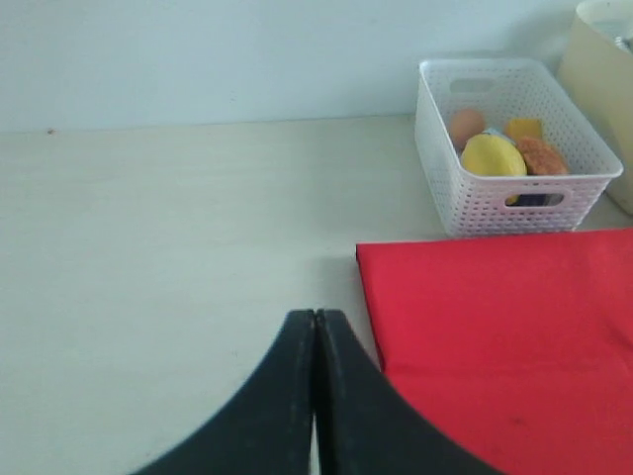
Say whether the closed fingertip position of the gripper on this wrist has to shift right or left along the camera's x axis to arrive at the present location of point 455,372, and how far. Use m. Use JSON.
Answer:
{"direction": "right", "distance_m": 0.105}

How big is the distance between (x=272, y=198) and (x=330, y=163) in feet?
0.30

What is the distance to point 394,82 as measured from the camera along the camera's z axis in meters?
0.62

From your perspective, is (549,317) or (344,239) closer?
(549,317)

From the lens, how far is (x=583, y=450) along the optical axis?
33.9 cm

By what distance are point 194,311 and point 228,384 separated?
78 millimetres

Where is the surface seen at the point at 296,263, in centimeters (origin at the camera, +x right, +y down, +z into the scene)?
(-1.7, 4.6, 46.5)

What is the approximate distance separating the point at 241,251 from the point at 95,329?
14.2cm

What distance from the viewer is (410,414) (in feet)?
0.24

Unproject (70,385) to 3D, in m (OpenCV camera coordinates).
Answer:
(-0.186, 0.130, 0.376)

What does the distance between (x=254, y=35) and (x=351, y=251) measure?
0.27m

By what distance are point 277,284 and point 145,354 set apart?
0.407ft

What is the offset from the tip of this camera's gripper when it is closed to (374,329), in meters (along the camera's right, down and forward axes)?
(0.047, 0.060, 0.274)

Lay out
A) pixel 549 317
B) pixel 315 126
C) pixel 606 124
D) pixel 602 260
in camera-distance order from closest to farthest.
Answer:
pixel 549 317, pixel 602 260, pixel 606 124, pixel 315 126

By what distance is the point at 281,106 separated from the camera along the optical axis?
62.5 centimetres

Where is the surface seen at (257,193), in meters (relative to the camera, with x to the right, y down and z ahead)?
(-0.063, -0.024, 0.537)

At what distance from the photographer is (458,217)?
46.5cm

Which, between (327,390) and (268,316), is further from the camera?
(268,316)

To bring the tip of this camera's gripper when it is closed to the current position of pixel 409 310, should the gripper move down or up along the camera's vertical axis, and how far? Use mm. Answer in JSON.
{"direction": "down", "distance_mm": 46}

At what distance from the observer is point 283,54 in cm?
57.7

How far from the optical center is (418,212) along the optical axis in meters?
0.52

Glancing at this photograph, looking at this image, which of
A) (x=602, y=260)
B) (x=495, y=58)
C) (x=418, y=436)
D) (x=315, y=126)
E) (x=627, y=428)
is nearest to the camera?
(x=418, y=436)

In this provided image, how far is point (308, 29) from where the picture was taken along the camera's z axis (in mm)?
557

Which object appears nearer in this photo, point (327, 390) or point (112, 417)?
point (327, 390)

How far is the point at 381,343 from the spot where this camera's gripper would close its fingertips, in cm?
27.6

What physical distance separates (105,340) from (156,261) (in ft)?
0.29

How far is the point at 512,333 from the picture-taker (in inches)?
15.65
